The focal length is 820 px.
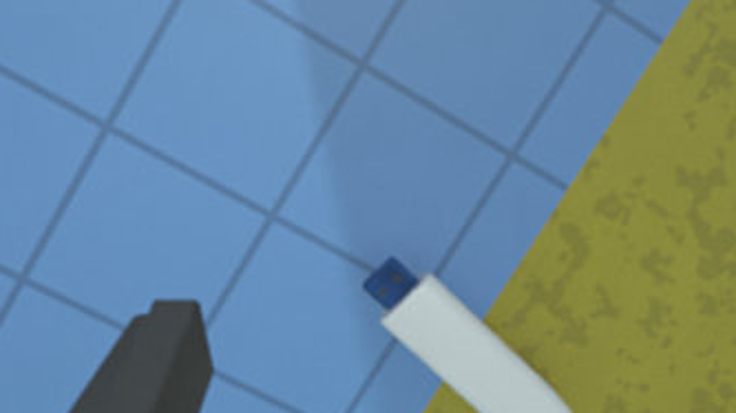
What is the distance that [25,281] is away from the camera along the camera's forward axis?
0.508ft

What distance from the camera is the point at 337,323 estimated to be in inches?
6.24

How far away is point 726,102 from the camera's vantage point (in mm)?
149

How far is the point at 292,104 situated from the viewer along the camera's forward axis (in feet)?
0.484

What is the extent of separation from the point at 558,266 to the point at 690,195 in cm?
2.9

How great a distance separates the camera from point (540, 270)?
0.157 m

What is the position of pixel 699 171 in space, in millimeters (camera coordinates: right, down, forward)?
(64, -7, 153)

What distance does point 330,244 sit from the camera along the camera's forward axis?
0.154 meters

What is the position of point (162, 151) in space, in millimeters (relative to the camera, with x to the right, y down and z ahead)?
(-36, -10, 149)

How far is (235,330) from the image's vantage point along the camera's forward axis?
0.519ft

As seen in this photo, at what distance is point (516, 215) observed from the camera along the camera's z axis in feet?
0.504
